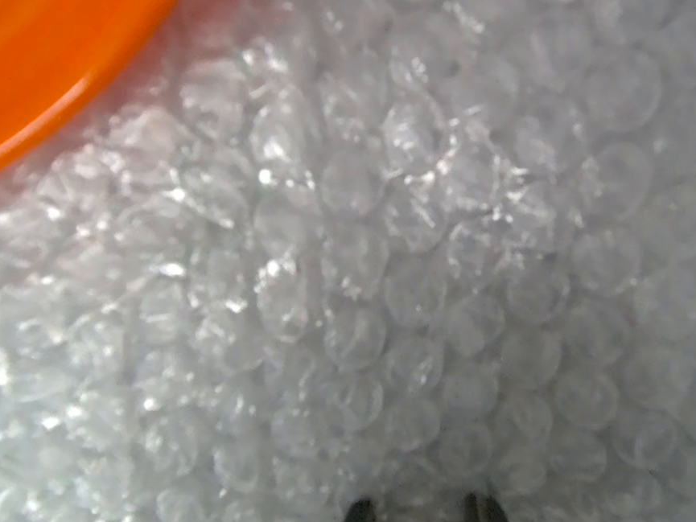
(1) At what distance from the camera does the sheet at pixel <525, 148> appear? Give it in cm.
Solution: about 7.8 cm
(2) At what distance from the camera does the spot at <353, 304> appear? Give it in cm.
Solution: about 8.9 cm
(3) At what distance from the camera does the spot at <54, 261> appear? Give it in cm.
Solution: about 9.3 cm
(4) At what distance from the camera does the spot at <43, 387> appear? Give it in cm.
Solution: about 10.0 cm
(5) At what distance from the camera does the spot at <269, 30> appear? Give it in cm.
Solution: about 7.9 cm
